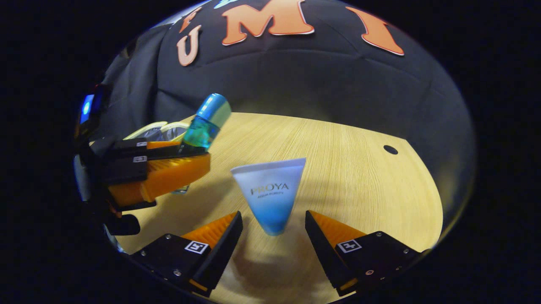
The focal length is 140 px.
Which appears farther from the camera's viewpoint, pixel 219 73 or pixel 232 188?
pixel 219 73

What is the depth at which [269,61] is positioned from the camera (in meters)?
0.353

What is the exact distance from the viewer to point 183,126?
0.348 meters

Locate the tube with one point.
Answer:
(271, 194)

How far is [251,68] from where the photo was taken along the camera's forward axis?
394 mm

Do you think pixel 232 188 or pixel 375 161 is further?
pixel 375 161

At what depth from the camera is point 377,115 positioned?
1.118ft

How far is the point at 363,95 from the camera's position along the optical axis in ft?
1.045

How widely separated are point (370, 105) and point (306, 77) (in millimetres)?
236

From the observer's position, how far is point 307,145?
1.073 ft

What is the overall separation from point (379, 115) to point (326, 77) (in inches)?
9.06

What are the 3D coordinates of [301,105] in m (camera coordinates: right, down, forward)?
(0.106, -0.205, 0.449)

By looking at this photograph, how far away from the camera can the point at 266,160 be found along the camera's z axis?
0.933ft

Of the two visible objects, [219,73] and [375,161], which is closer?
[375,161]

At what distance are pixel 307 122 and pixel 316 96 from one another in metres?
0.108

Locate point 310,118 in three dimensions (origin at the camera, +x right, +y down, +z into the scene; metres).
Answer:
(0.143, -0.158, 0.475)

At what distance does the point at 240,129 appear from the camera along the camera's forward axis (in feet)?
1.390

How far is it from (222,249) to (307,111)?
0.494 meters
